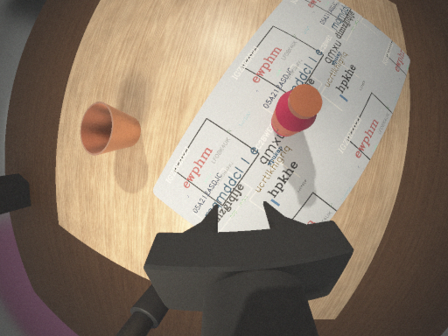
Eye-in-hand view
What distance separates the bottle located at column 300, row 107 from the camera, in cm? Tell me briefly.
Along the camera's viewing axis, the bottle located at column 300, row 107 is 14.7 cm out.
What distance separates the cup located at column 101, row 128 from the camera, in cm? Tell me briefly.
Along the camera's viewing axis, the cup located at column 101, row 128 is 29.7 cm out.
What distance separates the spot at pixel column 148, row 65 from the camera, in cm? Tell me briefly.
Along the camera's viewing axis, the spot at pixel column 148, row 65 is 31.6 cm out.
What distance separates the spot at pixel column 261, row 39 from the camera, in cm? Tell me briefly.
Along the camera's viewing axis, the spot at pixel column 261, row 39 is 27.1 cm out.
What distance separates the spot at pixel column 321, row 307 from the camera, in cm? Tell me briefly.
Along the camera's viewing axis, the spot at pixel column 321, row 307 is 29.7 cm out.
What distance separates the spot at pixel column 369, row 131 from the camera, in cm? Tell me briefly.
Along the camera's viewing axis, the spot at pixel column 369, row 131 is 25.2 cm out.
